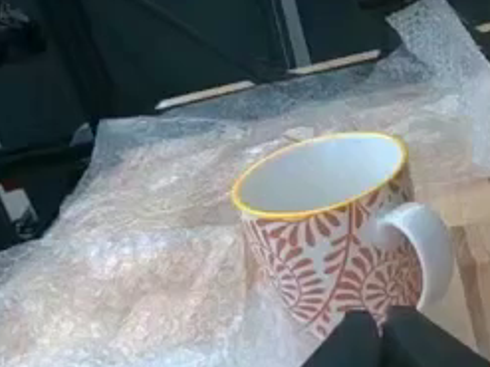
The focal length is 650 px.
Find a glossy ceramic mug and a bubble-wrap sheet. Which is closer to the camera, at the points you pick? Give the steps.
Glossy ceramic mug: pixel (350, 248), depth ≈ 27.1 cm
Bubble-wrap sheet: pixel (50, 358), depth ≈ 36.3 cm
Comparison: 27.1 < 36.3
Answer: glossy ceramic mug
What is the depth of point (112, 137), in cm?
74.8
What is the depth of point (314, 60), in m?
0.798
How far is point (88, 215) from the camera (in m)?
0.619
